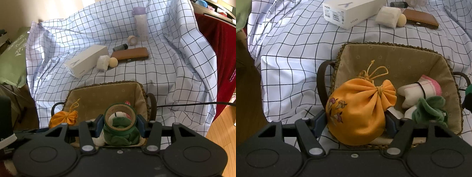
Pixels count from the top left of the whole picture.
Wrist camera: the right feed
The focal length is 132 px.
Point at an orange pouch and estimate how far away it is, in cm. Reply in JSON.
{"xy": [357, 111], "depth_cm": 12.0}
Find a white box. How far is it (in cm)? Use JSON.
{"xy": [354, 11], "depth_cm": 28.4}
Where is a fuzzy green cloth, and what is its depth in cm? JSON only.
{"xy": [431, 109], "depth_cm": 16.5}
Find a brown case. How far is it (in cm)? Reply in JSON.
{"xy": [421, 19], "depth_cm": 31.9}
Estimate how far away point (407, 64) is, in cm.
26.9
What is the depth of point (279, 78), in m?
0.288
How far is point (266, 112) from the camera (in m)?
0.261
